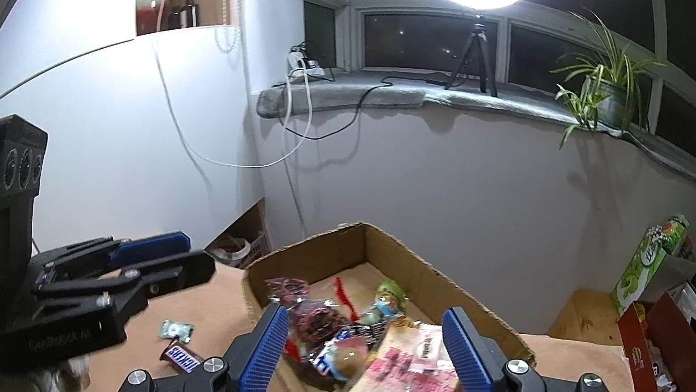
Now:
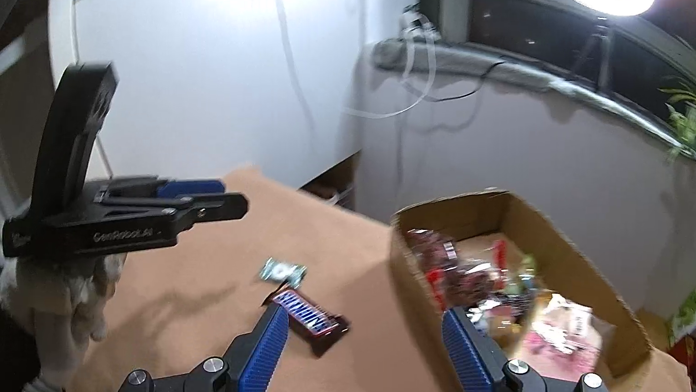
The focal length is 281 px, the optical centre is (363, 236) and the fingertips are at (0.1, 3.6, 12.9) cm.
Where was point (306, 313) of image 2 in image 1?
[189, 362]
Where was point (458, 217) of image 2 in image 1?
[318, 257]
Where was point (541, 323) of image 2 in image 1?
[388, 350]
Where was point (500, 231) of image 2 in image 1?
[367, 261]
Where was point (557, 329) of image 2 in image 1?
[404, 354]
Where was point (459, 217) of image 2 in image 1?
[319, 257]
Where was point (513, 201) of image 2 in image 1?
[370, 231]
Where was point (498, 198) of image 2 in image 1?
[353, 231]
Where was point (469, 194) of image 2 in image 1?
[321, 234]
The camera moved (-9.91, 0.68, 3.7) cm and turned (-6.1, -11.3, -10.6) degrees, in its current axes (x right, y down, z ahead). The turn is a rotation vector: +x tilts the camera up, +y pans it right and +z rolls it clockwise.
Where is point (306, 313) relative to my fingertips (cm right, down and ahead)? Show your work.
Match in image 1: (189, 362)
Lens distortion: too large to triangulate
Depth by eye ≈ 23.1 cm
Right of the camera ≈ -4.9 cm
Down from the camera ≈ 6.5 cm
From the fingertips = (right, down, depth) - fingertips = (-4.9, 6.5, 23.1) - (0.1, 3.6, 12.9) = (-5.0, 2.9, 10.2) cm
Would closing now pinch that exact spot? no
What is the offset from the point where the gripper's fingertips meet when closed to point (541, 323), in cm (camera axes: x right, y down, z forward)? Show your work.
Match in image 1: (388, 350)
Lens distortion: too large to triangulate
Depth by eye ≈ 19.2 cm
Right of the camera ≈ 14.8 cm
Down from the camera ≈ 7.2 cm
From the fingertips = (right, down, depth) - fingertips = (14.8, 7.2, 19.2) - (0.1, 3.6, 12.9) = (14.7, 3.6, 6.3) cm
Would closing now pinch that exact spot? no
